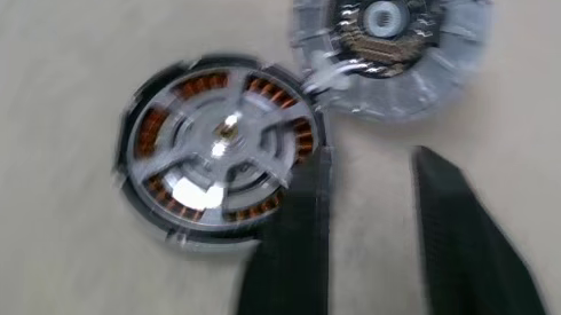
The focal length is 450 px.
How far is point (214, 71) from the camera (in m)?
0.172
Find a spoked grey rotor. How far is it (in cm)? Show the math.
Position in the image: (394, 5)
Edge pixels: (293, 12), (489, 23)
Apparent size = √((489 - 293)² + (23 - 12)²) = 196 px
True size ≈ 7.1 cm
Distance from the camera = focal length · true size / apparent size = 450 · 7.1 / 196 = 16.3 cm
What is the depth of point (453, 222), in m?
0.075
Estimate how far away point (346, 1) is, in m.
0.167
